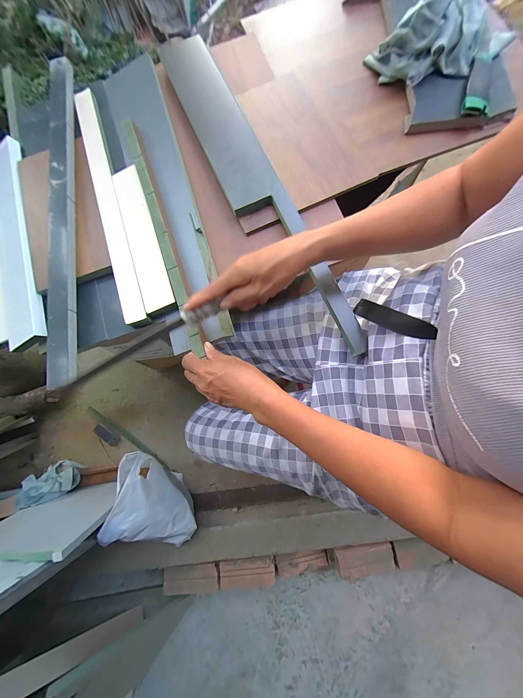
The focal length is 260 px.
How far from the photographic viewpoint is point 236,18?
5.191ft

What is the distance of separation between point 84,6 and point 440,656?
311.7 cm

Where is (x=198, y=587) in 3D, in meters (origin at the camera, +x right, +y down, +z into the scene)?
(-0.195, 0.736, 0.798)

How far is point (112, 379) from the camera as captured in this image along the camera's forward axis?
0.978 m

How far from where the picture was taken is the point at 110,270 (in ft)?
1.379

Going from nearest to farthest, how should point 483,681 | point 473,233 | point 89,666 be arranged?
point 473,233
point 89,666
point 483,681

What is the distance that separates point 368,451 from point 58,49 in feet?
6.707

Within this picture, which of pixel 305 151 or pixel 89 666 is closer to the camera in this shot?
pixel 305 151

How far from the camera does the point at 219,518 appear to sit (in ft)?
2.686

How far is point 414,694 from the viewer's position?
84.4cm

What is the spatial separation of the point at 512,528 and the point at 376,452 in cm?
9.8

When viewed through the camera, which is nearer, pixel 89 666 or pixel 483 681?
pixel 89 666

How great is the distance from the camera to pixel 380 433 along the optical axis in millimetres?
314

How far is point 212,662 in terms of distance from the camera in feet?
2.887

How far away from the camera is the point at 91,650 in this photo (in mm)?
723

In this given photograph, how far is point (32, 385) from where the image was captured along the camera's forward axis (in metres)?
0.945

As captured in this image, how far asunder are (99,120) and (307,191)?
42.8 centimetres

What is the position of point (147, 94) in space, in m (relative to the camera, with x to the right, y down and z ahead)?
(-0.216, -0.481, 0.489)

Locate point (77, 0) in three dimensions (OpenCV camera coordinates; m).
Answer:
(-0.908, -1.712, 1.273)

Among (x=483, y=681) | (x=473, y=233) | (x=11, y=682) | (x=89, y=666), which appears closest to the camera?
(x=473, y=233)

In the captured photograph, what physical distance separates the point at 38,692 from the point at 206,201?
1209 mm

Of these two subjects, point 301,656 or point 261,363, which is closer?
point 261,363

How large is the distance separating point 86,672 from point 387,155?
1165mm
